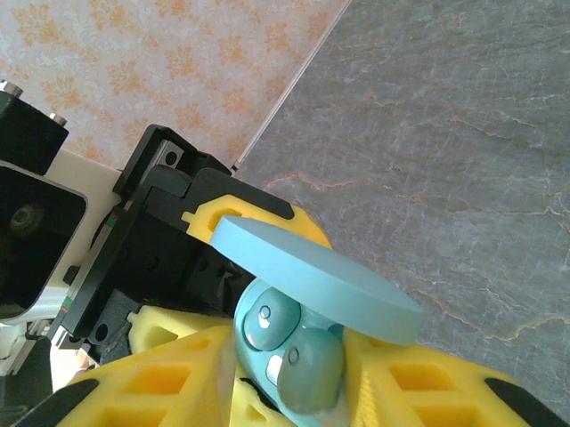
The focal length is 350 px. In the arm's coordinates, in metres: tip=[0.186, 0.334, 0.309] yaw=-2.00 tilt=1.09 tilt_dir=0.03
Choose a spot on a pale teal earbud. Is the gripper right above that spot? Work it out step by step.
Pale teal earbud: pixel (309, 377)
Going straight down, the gripper lands at: (290, 341)
Gap right in the picture ≈ 0.009 m
Gap up in the picture ≈ -0.009 m
Picture right, in the arm's axes = (cos(yaw), sin(yaw)) = (cos(-2.00), sin(-2.00)) = (-0.416, -0.909)
Picture up, in the arm's axes = (-sin(yaw), cos(yaw)) = (0.909, -0.416)
Move = gap right * picture right + gap up * picture up = 0.009 * (-0.416, -0.909) + (-0.009) * (0.909, -0.416) = (-0.012, -0.004) m
Goal = tip + move = (0.186, 0.334) + (-0.012, -0.004) = (0.174, 0.330) m
Distance to move = sqrt((-0.012)^2 + (-0.004)^2) = 0.013 m
Lined up (within 0.02 m)? 0.013 < 0.02, so yes
